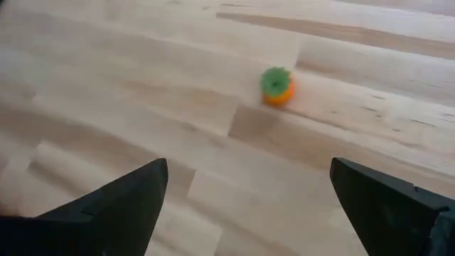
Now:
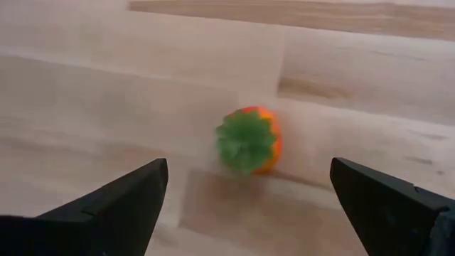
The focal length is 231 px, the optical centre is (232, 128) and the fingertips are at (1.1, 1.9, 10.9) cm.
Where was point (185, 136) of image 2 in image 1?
[237, 86]
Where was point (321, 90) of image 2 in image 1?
[321, 69]
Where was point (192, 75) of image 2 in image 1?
[245, 53]
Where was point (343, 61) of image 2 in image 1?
[335, 55]
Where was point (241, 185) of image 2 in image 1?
[268, 115]
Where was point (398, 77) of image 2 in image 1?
[365, 65]
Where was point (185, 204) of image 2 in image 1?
[233, 124]
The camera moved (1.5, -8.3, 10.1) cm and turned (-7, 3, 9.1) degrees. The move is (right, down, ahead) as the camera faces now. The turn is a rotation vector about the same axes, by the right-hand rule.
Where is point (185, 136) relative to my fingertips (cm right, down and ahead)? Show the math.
Match in image 1: (237, 86)
Lens distortion: small
Without the rotation = (237, 86) rotated by (7, -3, -9.1) degrees = (216, 57)
Disparity in y = 57 - 136 = -79 px
Pixels from centre = 57 - 128 = -71 px
Depth = (focal length * move down - pixels from centre * move ahead) / disparity = (231 * (-8.3) - (-71) * 10.1) / (-79) = (-1917.3 - (-717.1)) / (-79) = -1200.2 / (-79) = 15.2 cm
Right of the camera = (x - centre x) * depth / focal length = (185 - 232) * 15.2 / 231 = -3.1 cm
Down from the camera = (y - centre y) * depth / focal length = (136 - 128) * 15.2 / 231 = 0.5 cm
From the fingertips = (right, down, depth) - fingertips = (-3.1, 0.5, 15.2) - (1.1, 1.9, 10.9) = (-4.2, -1.4, 4.3) cm
Would closing now pinch that exact spot? no
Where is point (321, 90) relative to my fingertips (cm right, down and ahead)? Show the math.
Match in image 1: (321, 69)
Lens distortion: small
Without the rotation = (321, 69) rotated by (7, -3, -9.1) degrees = (298, 26)
Disparity in y = 26 - 90 = -64 px
Pixels from centre = 26 - 128 = -102 px
Depth = (focal length * move down - pixels from centre * move ahead) / disparity = (231 * (-8.3) - (-102) * 10.1) / (-64) = (-1917.3 - (-1030.2)) / (-64) = -887.1 / (-64) = 13.9 cm
Right of the camera = (x - centre x) * depth / focal length = (321 - 232) * 13.9 / 231 = 5.4 cm
Down from the camera = (y - centre y) * depth / focal length = (90 - 128) * 13.9 / 231 = -2.3 cm
From the fingertips = (right, down, depth) - fingertips = (5.4, -2.3, 13.9) - (1.1, 1.9, 10.9) = (4.3, -4.2, 3.0) cm
Would closing now pinch that exact spot? no
